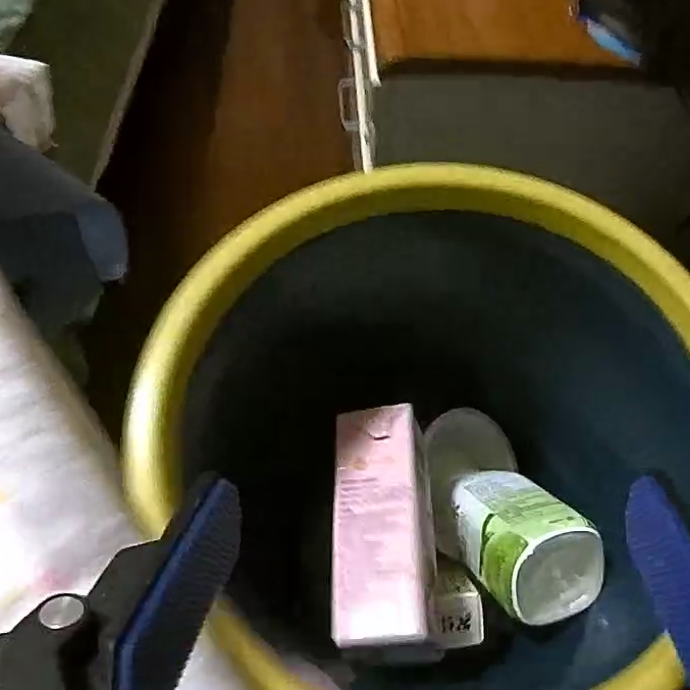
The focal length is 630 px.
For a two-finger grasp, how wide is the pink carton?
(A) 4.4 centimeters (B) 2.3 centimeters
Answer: A
